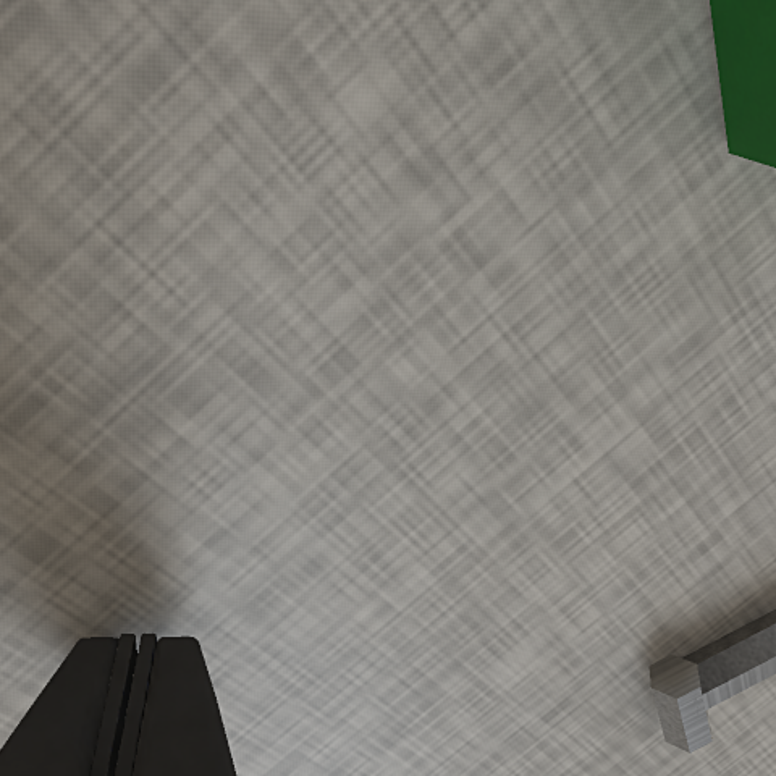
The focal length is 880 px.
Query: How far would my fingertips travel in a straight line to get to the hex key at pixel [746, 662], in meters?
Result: 0.099 m.
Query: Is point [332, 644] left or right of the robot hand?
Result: Right.
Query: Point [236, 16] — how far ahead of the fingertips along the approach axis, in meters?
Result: 0.008 m.
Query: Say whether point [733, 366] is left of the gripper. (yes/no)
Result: No.
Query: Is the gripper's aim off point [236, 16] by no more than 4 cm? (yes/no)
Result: No.
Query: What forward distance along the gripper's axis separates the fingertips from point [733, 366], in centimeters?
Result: 2.4 cm.
